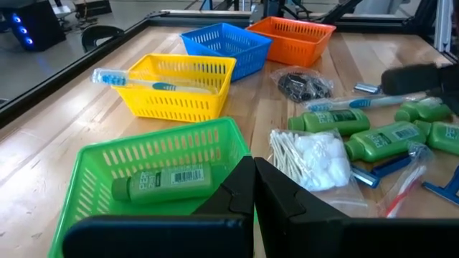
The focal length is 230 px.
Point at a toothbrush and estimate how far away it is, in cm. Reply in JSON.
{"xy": [112, 77], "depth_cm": 29.6}
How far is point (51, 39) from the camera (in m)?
3.100
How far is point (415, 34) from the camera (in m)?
0.591
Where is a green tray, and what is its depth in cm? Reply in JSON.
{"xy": [208, 140], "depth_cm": 25.4}
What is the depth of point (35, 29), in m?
2.911
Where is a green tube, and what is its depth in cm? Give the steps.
Location: (174, 183)
Endpoints: (112, 191), (211, 179)
Size in pixels = √((211 − 112)² + (191 − 179)²) = 100 px
Actual size ≈ 9.8 cm
Depth = focal length × actual size ÷ size in pixels = 230 × 9.8 ÷ 100 = 22.5 cm
